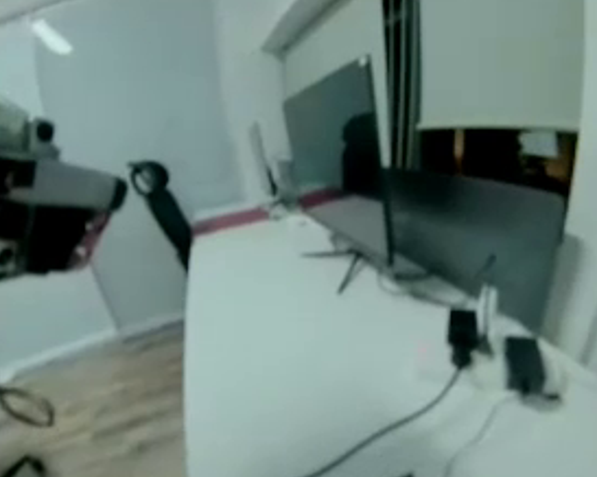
[request] Depth-wise, which is further back, point (370, 456) or point (375, 228)?
[reply] point (375, 228)
[request] What's the camera's distance to point (589, 447)? (Unit: meters) A rough figure will do.
[reply] ~0.24 m
[request] From where the camera sits, does point (195, 180) lie nearer than point (464, 243)? Yes or no?
[reply] no
[request] Tell me the distance from the camera to point (407, 423). (Unit: meters) A rough figure will do.
[reply] ~0.35 m
[request] Guess how far point (289, 348) is from the lens. (Unit: meters) A rough figure will do.
[reply] ~0.56 m
[request] Quick check: how far is point (464, 243) from point (289, 348)? (Unit: meters) A rough figure will do.
[reply] ~0.40 m
